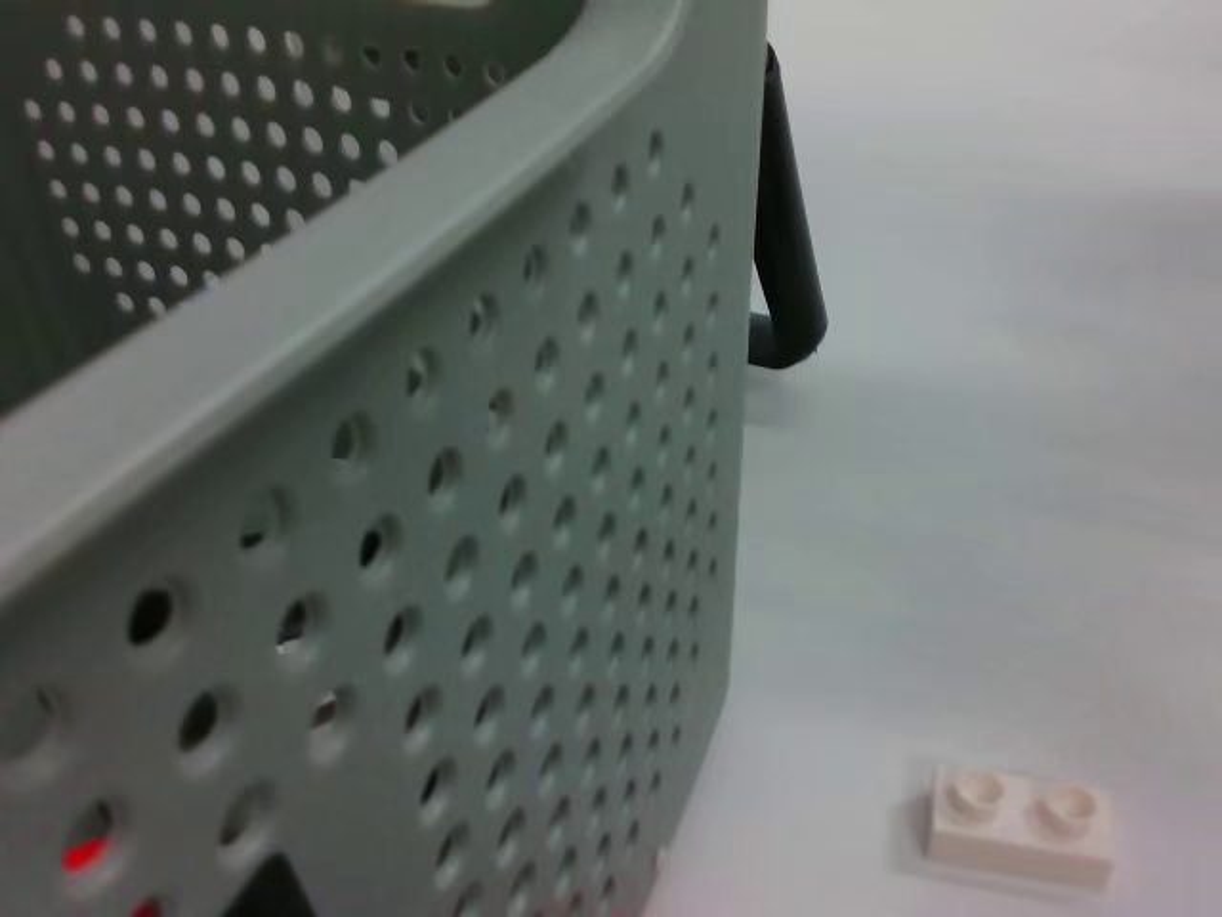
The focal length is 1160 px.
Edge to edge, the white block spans 2 cm.
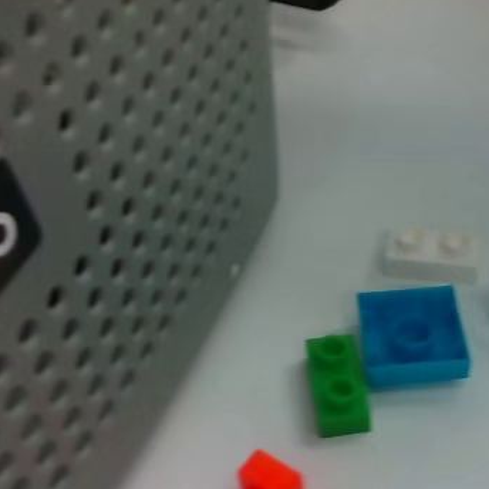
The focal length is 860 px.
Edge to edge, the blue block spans 3 cm.
